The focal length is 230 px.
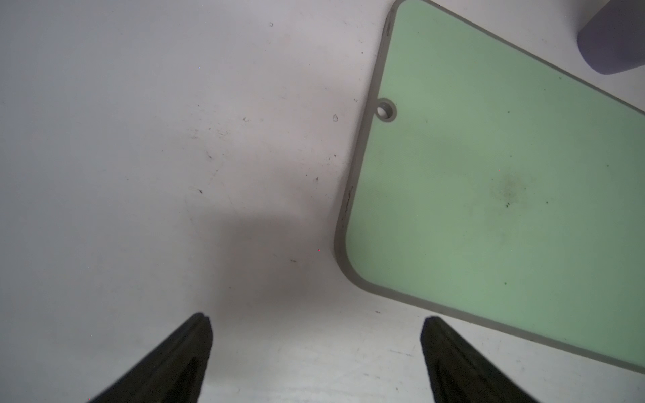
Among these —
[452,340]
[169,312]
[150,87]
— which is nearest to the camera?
[452,340]

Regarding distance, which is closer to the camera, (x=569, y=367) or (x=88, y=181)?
(x=88, y=181)

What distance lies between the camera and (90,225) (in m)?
0.123

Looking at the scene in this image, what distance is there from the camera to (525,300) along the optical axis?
16.3 centimetres

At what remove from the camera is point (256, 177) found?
146 mm

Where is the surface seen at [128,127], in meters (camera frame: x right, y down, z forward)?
(-0.116, -0.040, 0.136)

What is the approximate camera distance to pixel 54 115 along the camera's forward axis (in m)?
0.129

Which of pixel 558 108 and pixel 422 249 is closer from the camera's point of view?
pixel 422 249

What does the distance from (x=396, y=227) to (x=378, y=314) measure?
5.4 cm

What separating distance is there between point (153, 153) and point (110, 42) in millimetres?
76

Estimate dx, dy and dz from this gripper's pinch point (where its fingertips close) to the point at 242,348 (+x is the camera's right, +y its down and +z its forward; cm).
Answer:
(-4.4, 2.8, 3.1)

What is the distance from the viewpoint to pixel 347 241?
144 millimetres

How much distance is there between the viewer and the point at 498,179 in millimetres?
178

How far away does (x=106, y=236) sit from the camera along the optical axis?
0.123m

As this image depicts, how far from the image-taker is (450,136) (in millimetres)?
176

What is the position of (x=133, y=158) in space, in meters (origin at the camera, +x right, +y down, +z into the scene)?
(-0.111, -0.022, 0.133)

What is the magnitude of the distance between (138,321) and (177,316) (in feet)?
0.060

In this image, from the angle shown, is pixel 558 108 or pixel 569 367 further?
pixel 558 108

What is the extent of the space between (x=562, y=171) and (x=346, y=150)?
0.635ft

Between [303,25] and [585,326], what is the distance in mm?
304

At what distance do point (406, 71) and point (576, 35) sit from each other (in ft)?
0.777

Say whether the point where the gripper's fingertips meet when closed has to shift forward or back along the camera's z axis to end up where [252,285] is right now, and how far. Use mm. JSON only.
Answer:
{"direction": "forward", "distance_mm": 38}

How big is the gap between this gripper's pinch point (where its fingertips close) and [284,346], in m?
0.051

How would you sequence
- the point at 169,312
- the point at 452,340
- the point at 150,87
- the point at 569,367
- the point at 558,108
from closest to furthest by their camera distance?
1. the point at 452,340
2. the point at 169,312
3. the point at 150,87
4. the point at 569,367
5. the point at 558,108

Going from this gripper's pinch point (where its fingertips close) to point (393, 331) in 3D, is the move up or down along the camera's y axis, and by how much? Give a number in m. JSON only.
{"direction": "down", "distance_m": 0.030}

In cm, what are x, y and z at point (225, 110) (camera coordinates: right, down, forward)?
(-6.3, -5.5, 15.0)

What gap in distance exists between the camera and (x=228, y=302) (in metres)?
0.129
